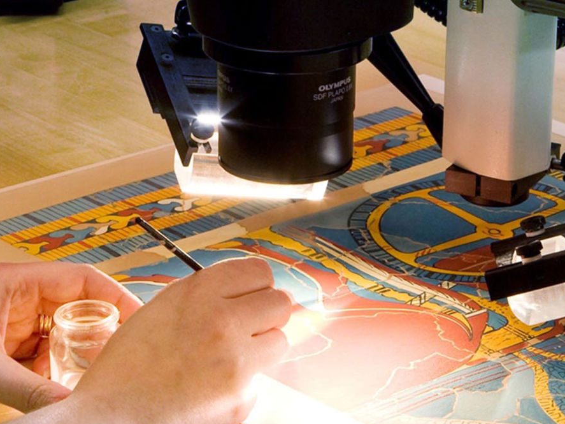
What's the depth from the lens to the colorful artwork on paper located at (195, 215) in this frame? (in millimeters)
Around 1248 millimeters.

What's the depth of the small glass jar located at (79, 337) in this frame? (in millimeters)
Around 1030 millimeters.

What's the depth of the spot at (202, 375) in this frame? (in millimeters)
Around 963 millimeters.

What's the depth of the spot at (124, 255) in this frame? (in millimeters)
Around 1188 millimeters.

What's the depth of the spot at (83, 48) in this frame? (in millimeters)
Around 1593 millimeters.

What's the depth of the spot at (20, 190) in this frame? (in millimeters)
Around 1294 millimeters.

